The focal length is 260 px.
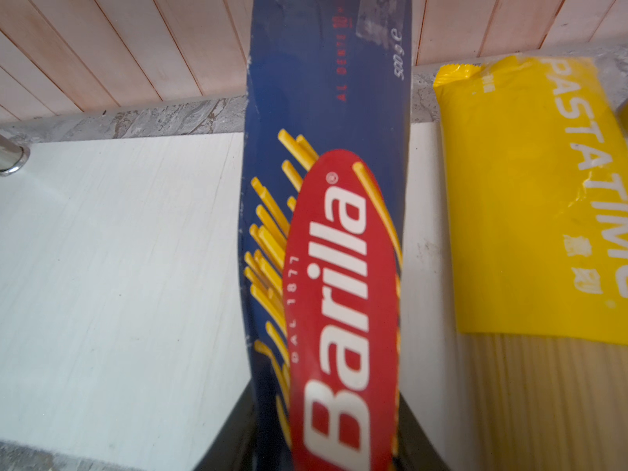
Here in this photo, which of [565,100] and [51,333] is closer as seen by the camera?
[565,100]

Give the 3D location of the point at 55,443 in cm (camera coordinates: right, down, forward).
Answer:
(-13.3, 10.1, 13.6)

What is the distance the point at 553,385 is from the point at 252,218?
0.115 meters

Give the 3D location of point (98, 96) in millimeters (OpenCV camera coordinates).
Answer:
(-313, -190, 378)

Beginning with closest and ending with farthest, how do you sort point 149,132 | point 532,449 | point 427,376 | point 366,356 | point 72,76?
point 366,356 < point 532,449 < point 427,376 < point 149,132 < point 72,76

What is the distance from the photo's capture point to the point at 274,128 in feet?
0.285

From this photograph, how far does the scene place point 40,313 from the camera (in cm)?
16.9

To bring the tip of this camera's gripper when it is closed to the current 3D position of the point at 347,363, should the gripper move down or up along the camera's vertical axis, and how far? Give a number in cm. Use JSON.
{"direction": "up", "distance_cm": 2.0}

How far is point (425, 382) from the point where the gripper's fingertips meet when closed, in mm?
60

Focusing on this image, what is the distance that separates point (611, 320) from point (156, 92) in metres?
0.483

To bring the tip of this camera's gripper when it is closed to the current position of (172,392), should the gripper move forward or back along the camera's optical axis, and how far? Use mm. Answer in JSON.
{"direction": "forward", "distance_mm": 42}

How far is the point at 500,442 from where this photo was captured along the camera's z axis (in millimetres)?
95

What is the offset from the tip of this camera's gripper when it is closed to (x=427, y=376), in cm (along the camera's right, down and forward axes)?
(5.3, 1.2, 2.6)

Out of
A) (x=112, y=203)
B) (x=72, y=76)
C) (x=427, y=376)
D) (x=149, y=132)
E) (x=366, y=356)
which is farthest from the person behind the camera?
(x=72, y=76)

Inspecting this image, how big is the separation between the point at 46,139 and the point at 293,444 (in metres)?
0.491

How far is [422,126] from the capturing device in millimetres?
178

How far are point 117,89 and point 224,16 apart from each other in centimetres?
19.9

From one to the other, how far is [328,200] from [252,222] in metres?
0.024

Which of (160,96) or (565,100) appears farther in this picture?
(160,96)

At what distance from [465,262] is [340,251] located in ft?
0.279

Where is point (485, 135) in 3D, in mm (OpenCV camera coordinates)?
(91, -50, 138)

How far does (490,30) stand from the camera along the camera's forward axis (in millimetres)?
289

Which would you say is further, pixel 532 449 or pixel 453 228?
pixel 453 228

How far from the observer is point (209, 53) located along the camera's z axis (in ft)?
1.059

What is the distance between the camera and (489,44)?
11.88 inches

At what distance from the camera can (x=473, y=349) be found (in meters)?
0.111

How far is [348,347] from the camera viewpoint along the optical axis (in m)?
0.065
